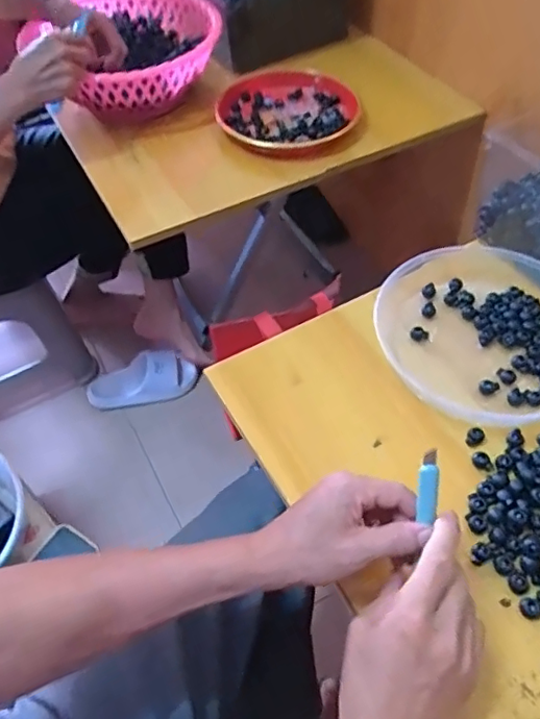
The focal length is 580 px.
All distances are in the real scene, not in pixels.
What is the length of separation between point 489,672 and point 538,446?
205mm

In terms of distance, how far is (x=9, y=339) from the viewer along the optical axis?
104.8 centimetres

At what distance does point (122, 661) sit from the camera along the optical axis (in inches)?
20.84

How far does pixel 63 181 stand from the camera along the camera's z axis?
95.7 centimetres

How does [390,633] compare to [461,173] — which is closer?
[390,633]

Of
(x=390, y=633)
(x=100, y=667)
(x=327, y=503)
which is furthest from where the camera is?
(x=100, y=667)

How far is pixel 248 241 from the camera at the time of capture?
1107 mm

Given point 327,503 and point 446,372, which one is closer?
point 327,503

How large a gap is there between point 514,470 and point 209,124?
678 millimetres

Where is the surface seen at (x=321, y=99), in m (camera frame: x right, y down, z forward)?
(0.083, -0.420, 0.936)

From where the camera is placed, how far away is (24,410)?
115.5cm

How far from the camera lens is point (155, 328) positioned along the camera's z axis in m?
1.21

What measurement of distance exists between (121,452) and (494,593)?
892mm

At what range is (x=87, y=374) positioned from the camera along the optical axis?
3.893 ft

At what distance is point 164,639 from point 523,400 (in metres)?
0.41

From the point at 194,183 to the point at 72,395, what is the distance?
1.693 feet

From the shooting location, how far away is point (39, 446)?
1.18 m

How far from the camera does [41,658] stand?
1.224 ft

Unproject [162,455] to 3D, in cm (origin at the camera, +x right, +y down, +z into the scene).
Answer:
(-22.7, 20.2, 121.5)

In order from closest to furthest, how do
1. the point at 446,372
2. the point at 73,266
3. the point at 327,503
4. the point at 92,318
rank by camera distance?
the point at 327,503, the point at 446,372, the point at 73,266, the point at 92,318

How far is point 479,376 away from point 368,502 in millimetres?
247

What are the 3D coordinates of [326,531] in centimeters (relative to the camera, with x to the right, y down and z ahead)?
(4.0, 12.2, 41.1)
